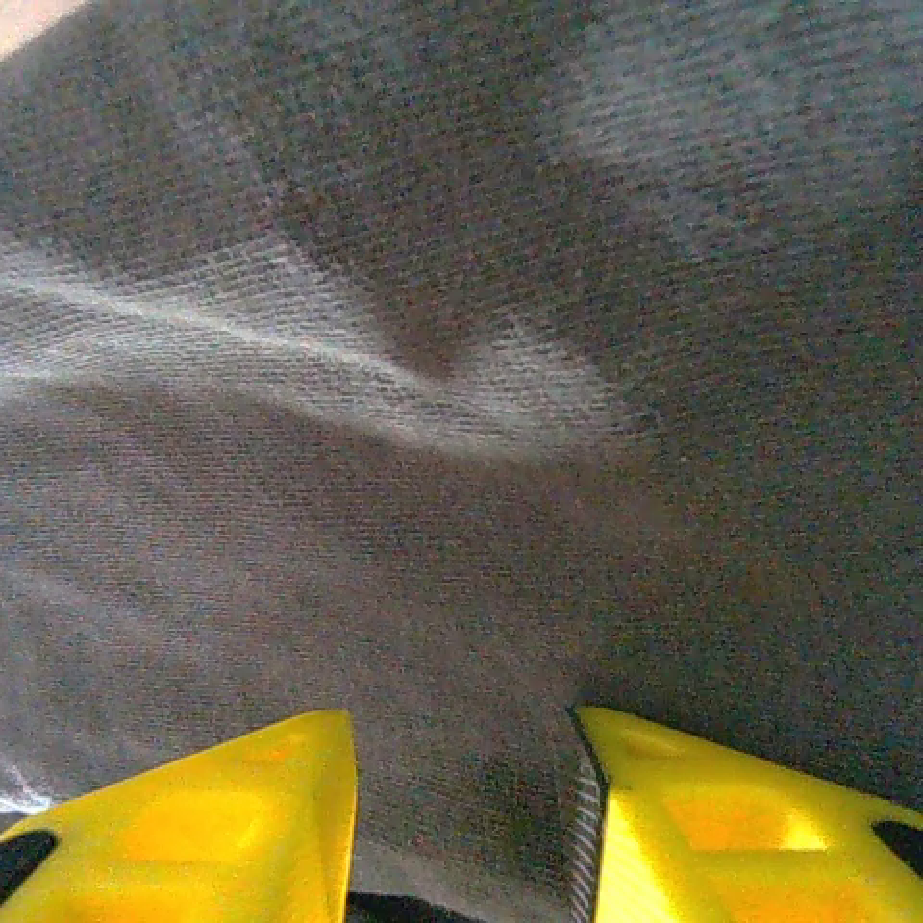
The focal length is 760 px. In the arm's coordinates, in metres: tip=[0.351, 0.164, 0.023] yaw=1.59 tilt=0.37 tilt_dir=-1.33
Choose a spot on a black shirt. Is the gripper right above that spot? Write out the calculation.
Black shirt: pixel (512, 385)
Spot straight below the gripper: (477, 703)
Error right in the image ≈ 0.006 m
Error up in the image ≈ 0.050 m
Image right, in the arm's axes = (cos(yaw), sin(yaw)) = (cos(1.59), sin(1.59)) = (-0.019, 1.000)
Image up, in the arm's axes = (-sin(yaw), cos(yaw)) = (-1.000, -0.019)
Move = error right · image right + error up · image up = 0.006 · (-0.019, 1.000) + 0.050 · (-1.000, -0.019) = (-0.050, 0.005) m
Goal = tip + move = (0.351, 0.164) + (-0.050, 0.005) = (0.301, 0.169) m
Length of the move = √((-0.050)² + 0.005²) = 0.050 m
Lined up (within 0.02 m)? 0.050 ≥ 0.02, so no
